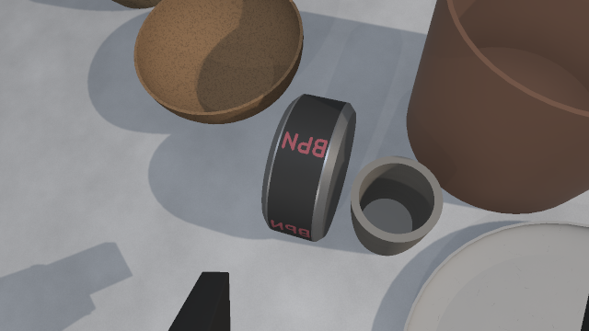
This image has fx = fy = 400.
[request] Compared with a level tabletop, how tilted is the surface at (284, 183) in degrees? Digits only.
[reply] 34
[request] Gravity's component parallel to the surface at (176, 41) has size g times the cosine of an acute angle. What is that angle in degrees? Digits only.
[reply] 35
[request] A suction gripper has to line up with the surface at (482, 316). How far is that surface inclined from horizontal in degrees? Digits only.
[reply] 0
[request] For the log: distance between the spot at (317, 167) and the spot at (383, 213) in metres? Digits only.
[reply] 0.09
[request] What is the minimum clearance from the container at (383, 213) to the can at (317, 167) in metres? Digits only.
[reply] 0.01
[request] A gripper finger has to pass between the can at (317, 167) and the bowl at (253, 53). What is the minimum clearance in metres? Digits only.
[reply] 0.02
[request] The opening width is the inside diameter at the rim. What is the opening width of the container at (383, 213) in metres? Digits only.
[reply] 0.04
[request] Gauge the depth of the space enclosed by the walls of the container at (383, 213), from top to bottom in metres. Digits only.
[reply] 0.06
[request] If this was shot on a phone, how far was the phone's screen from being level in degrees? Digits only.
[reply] 23
